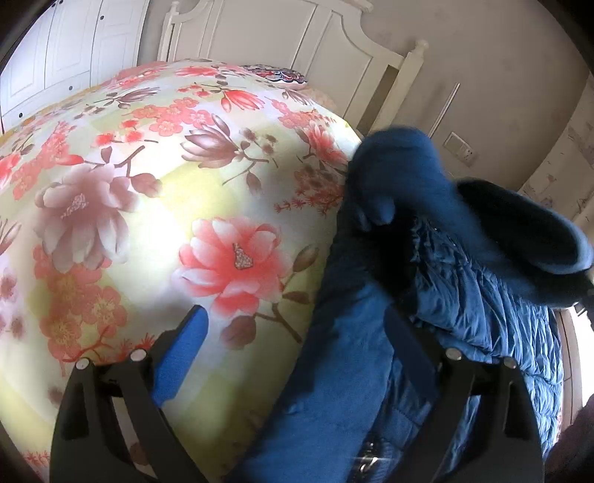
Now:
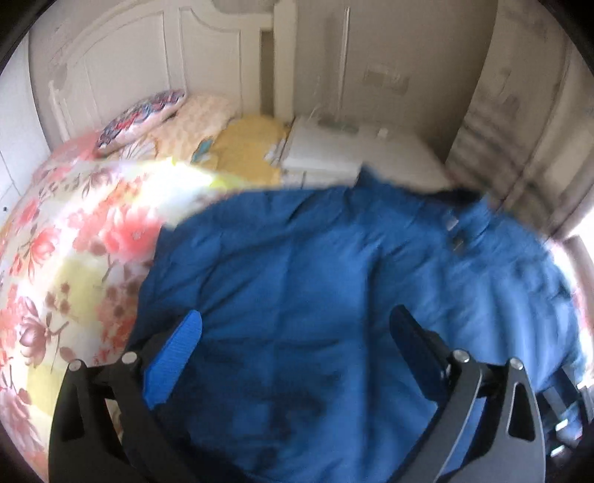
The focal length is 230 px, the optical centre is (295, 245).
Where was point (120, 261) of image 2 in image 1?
[317, 156]
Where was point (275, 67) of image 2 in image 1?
[385, 100]
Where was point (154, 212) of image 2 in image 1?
[337, 145]
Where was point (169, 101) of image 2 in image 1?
[297, 79]
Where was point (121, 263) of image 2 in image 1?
[318, 158]
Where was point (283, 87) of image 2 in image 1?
[384, 119]
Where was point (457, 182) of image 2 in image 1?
hidden
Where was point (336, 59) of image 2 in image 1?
[432, 117]
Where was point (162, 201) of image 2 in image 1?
[341, 143]
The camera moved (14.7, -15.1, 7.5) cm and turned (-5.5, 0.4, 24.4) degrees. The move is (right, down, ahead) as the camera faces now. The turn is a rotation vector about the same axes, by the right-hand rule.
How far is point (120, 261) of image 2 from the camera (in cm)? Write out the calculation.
Match in image 1: (317, 156)
Lens distortion: too large to triangulate
Depth by eye ≈ 17.9 cm
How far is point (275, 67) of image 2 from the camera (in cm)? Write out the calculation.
Match in image 1: (385, 100)
Lens distortion: too large to triangulate
Depth by eye ≈ 62.9 cm
